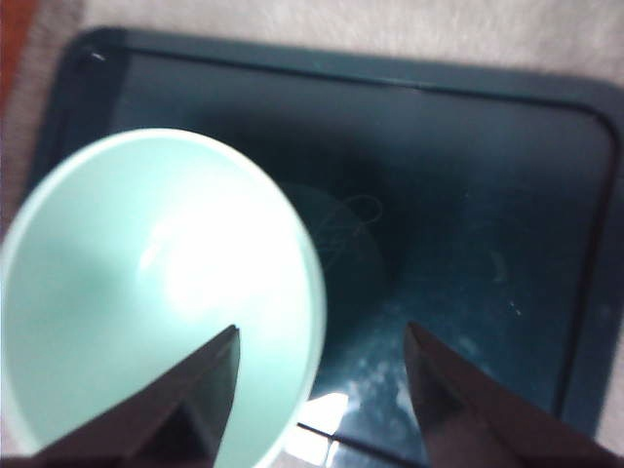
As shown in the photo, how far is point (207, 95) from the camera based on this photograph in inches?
8.01

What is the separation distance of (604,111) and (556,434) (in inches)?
5.04

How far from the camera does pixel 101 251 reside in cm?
18.4

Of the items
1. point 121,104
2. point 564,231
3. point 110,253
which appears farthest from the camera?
point 121,104

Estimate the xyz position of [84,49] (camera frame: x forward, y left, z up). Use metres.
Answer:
(0.224, 0.119, 0.093)

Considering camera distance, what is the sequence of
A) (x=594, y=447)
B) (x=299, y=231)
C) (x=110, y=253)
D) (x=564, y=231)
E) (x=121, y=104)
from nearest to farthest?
(x=594, y=447), (x=299, y=231), (x=564, y=231), (x=110, y=253), (x=121, y=104)

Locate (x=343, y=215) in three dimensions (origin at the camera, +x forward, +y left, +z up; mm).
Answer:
(181, -10, 7)

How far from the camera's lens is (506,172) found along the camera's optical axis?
6.48 inches

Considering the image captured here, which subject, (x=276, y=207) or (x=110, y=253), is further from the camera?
(x=110, y=253)

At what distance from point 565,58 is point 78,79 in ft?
0.729

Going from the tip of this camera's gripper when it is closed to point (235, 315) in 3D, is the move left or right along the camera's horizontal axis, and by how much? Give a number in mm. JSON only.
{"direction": "left", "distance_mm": 37}

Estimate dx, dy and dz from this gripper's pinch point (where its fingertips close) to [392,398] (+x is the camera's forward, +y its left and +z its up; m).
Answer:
(0.046, -0.027, -0.034)

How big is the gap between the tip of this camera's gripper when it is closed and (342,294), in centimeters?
5.6

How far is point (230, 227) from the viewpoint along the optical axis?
186 millimetres

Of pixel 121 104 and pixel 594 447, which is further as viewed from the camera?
pixel 121 104

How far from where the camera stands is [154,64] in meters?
0.213

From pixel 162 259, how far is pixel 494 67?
15.9 cm

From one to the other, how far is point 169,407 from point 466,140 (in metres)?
0.140

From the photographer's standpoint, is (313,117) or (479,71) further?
(313,117)

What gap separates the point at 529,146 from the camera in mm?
163

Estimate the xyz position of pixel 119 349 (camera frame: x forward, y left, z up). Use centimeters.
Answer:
(18.6, 8.4, -4.9)

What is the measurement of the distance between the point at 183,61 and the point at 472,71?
13.0 centimetres

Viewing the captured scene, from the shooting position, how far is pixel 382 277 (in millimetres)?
174

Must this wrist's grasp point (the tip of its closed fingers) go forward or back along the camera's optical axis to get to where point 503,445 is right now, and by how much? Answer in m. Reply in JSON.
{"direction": "back", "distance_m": 0.055}

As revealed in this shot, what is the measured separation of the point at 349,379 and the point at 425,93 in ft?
0.387

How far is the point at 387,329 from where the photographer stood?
172mm

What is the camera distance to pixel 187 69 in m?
0.207
